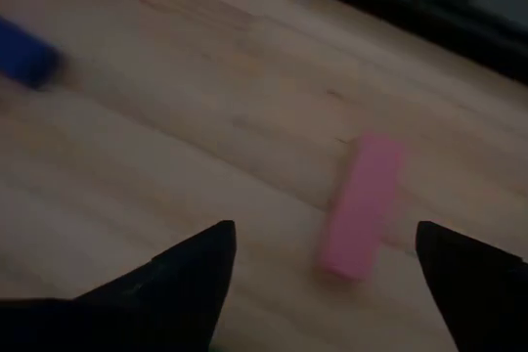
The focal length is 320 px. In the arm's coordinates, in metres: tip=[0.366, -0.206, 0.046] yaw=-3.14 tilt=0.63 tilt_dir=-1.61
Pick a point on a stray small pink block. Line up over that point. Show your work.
Stray small pink block: pixel (355, 229)
Where the gripper would land: (315, 242)
Error right in the picture ≈ 0.018 m
Error up in the picture ≈ 0.005 m
Picture right, in the arm's axes = (cos(yaw), sin(yaw)) = (cos(-3.14), sin(-3.14)) = (-1.000, -0.002)
Picture up, in the arm's axes = (-sin(yaw), cos(yaw)) = (0.002, -1.000)
Move = error right × picture right + error up × picture up = 0.018 × (-1.000, -0.002) + 0.005 × (0.002, -1.000) = (-0.018, -0.005) m
Target = tip + move = (0.366, -0.206) + (-0.018, -0.005) = (0.348, -0.211) m
Distance to move = √((-0.018)² + (-0.005)²) = 0.019 m
Lined up before moving (within 0.02 m)? 0.019 < 0.02, so yes
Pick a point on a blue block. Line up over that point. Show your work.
Blue block: pixel (18, 55)
Where the gripper would land: (315, 242)
Error right in the picture ≈ -0.151 m
Error up in the picture ≈ 0.089 m
Picture right, in the arm's axes = (cos(yaw), sin(yaw)) = (cos(-3.14), sin(-3.14)) = (-1.000, -0.002)
Picture up, in the arm's axes = (-sin(yaw), cos(yaw)) = (0.002, -1.000)
Move = error right × picture right + error up × picture up = -0.151 × (-1.000, -0.002) + 0.089 × (0.002, -1.000) = (0.151, -0.089) m
Target = tip + move = (0.366, -0.206) + (0.151, -0.089) = (0.517, -0.295) m
Distance to move = √(0.151² + (-0.089)²) = 0.175 m
Lined up before moving (within 0.02 m)? 0.175 ≥ 0.02, so no
